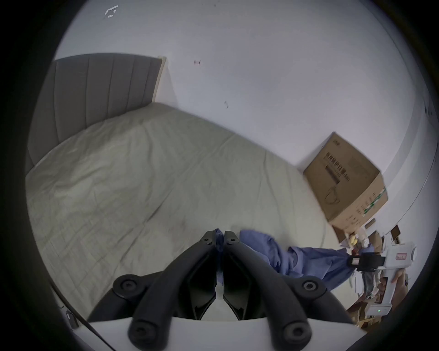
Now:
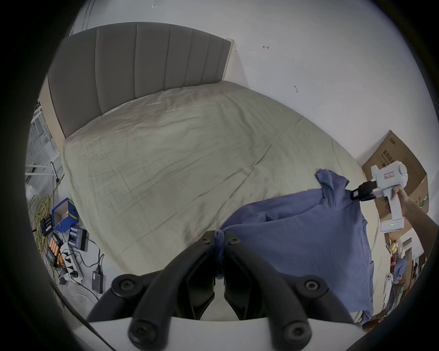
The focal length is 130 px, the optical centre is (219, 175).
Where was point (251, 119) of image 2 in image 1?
[160, 157]
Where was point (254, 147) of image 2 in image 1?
[151, 197]
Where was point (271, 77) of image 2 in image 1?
[200, 95]
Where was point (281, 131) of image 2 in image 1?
[193, 163]
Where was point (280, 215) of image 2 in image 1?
hidden
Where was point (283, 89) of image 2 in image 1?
[213, 107]
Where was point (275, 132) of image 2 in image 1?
[185, 167]
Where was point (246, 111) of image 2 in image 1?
[158, 145]
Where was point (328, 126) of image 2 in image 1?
[262, 139]
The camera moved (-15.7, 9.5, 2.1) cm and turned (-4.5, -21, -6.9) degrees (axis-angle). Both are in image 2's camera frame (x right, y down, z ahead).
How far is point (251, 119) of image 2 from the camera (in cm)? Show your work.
Match in image 1: (160, 157)
Lens distortion: too large to triangulate
Depth ~ 45.7 cm
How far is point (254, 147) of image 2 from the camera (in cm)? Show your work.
Match in image 1: (151, 197)
Lens distortion: too large to triangulate
Depth ~ 34.4 cm
